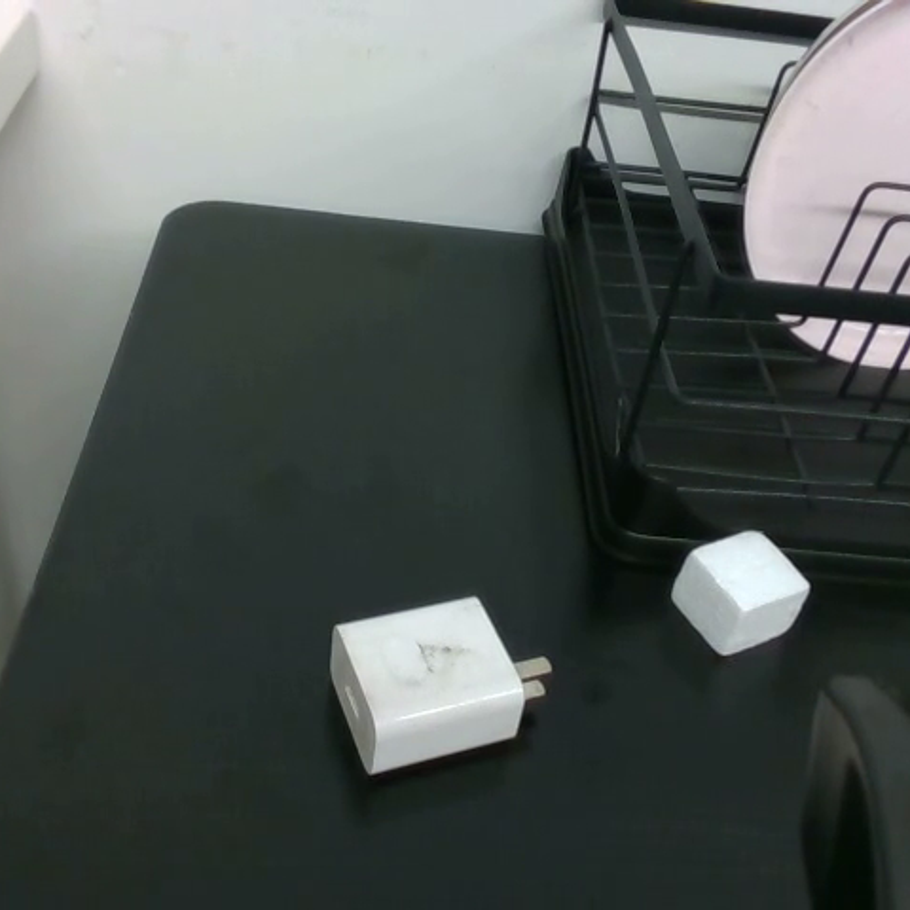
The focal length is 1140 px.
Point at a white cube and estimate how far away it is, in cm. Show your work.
Location: (740, 588)
Edges: (702, 546), (778, 636)
Apparent size = √((778 − 702)² + (636 − 546)²) = 118 px
Physical size ≈ 4.5 cm
Distance = focal length × physical size ÷ apparent size = 1140 × 4.5 ÷ 118 = 43.5 cm
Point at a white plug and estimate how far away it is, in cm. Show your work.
Location: (429, 683)
Edges: (340, 703), (509, 660)
Apparent size = √((509 − 340)² + (703 − 660)²) = 174 px
Physical size ≈ 5.8 cm
Distance = focal length × physical size ÷ apparent size = 1140 × 5.8 ÷ 174 = 38.0 cm
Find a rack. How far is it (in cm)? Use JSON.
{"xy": [719, 427], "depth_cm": 52.8}
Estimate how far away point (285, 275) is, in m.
0.614
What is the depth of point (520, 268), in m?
0.652
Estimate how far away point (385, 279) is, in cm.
62.4
